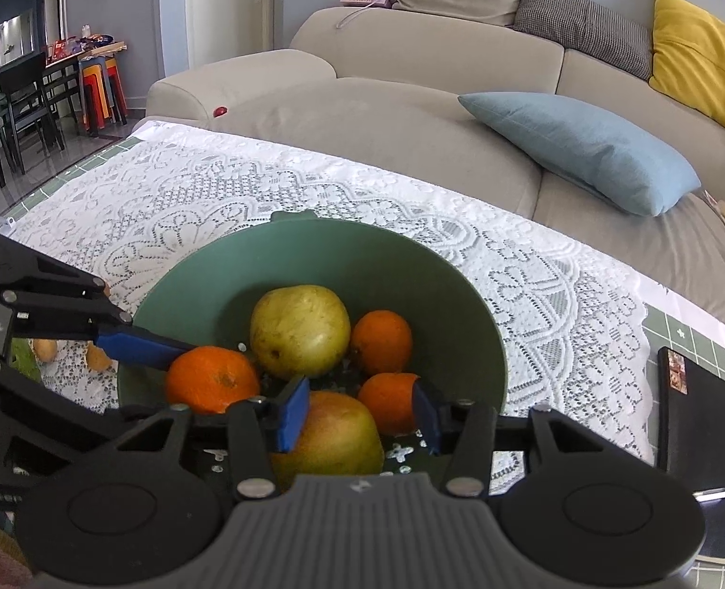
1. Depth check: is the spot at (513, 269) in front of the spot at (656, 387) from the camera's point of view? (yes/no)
no
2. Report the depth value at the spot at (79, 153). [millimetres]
1782 millimeters
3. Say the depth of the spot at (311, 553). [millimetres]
37 millimeters
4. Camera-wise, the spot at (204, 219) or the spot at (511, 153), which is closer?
the spot at (204, 219)
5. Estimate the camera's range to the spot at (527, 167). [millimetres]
569 millimeters
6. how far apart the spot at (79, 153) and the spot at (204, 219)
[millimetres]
2488 millimeters
